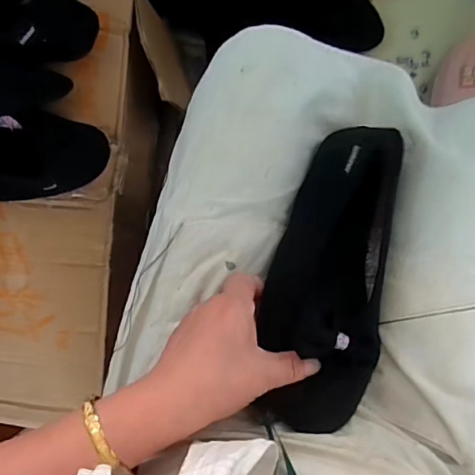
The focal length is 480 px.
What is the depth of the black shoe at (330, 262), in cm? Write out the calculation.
Opposite edges: (343, 129), (307, 433)
Real size across the view ≈ 24.5 cm
Size in pixels = √((343 - 307)² + (433 - 129)²) = 306 px
Distance = focal length × real size / size in pixels = 480 × 24.5 / 306 = 38.4 cm
